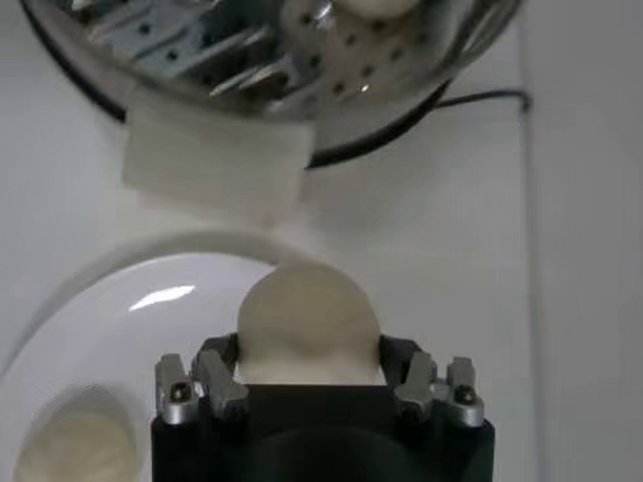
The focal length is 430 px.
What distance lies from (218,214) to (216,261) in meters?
0.051

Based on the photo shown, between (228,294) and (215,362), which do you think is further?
(228,294)

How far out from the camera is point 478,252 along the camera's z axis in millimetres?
460

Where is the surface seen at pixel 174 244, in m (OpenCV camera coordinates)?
(-0.134, 0.003, 0.382)

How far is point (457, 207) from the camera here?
464 millimetres

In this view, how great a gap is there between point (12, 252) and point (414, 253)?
0.371 metres

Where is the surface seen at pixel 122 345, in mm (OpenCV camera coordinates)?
(-168, 88, 348)

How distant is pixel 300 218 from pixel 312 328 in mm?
213

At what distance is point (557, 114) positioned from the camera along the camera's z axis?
520 millimetres

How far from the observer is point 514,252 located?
46.8cm

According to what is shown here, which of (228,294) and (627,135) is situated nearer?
(228,294)

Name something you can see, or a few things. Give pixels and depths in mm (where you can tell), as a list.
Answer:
- folded white cloth (212,163)
- plate (98,341): 342 mm

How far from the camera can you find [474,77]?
50.6 centimetres

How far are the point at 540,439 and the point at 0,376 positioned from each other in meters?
0.495

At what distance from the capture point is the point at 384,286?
1.399 feet

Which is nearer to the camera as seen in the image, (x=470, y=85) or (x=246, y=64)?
(x=246, y=64)

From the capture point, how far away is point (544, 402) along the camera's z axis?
0.444 metres

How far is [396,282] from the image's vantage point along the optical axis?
1.413 feet
